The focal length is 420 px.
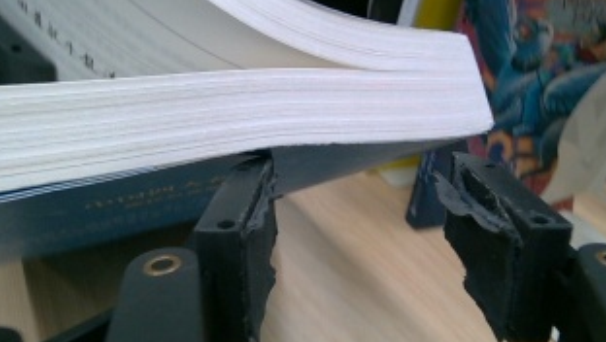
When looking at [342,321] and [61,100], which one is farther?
[342,321]

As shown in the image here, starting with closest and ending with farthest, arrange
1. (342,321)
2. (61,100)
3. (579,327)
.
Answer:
1. (579,327)
2. (61,100)
3. (342,321)

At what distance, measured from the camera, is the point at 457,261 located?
311mm

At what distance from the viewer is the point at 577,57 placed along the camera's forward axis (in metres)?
0.299

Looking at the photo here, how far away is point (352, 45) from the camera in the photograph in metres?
0.135

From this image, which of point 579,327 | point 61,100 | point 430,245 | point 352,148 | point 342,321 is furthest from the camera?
point 430,245

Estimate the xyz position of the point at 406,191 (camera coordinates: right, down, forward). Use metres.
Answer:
(0.091, 0.018, 0.365)

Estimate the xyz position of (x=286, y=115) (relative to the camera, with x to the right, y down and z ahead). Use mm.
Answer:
(-4, -14, 106)

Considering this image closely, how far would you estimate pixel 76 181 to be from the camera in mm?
87

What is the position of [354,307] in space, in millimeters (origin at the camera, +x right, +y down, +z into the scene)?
(33, 87, 270)

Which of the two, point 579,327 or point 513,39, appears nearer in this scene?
point 579,327

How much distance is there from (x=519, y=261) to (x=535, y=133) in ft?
0.977

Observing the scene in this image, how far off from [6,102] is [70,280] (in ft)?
0.692

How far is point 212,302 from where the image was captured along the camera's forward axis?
0.231 ft

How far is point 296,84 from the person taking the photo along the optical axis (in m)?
0.110

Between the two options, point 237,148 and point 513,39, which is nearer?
point 237,148

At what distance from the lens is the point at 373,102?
0.125 metres

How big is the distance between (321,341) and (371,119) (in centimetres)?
17.2

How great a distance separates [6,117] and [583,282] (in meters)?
0.104

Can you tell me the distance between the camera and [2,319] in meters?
0.238

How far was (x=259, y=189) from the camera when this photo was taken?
0.289 ft

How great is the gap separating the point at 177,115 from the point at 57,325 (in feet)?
0.671

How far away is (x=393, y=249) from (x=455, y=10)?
177 millimetres
